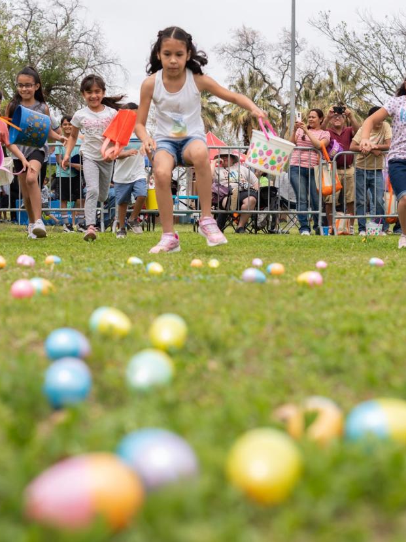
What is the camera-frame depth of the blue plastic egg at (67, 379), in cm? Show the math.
Edges: (65, 357), (65, 406)
Physical span parallel to the image plane ~ 12.3 cm
Span in pixels = 406 - 357 = 49 px
Focal length ~ 750 px
Distance from the camera = focal length * physical span / span in pixels = 750 * 12.3 / 49 = 188.3 cm
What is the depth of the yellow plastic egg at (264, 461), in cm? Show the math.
Edges: (264, 427), (264, 504)
Physical span parallel to the image plane ~ 13.8 cm
Span in pixels = 504 - 427 = 77 px
Distance from the camera = focal length * physical span / span in pixels = 750 * 13.8 / 77 = 134.4 cm
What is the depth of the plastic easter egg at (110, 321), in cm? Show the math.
Edges: (88, 322), (131, 322)
Physical span parallel to the image plane ~ 15.3 cm
Span in pixels = 131 - 88 = 43 px
Distance from the camera = focal length * physical span / span in pixels = 750 * 15.3 / 43 = 266.9 cm
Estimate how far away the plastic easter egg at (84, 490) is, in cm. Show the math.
Edges: (24, 493), (144, 491)
Physical span parallel to the image plane ~ 19.6 cm
Span in pixels = sqrt((144 - 24)**2 + (493 - 491)**2) = 120 px
Distance from the camera = focal length * physical span / span in pixels = 750 * 19.6 / 120 = 122.5 cm
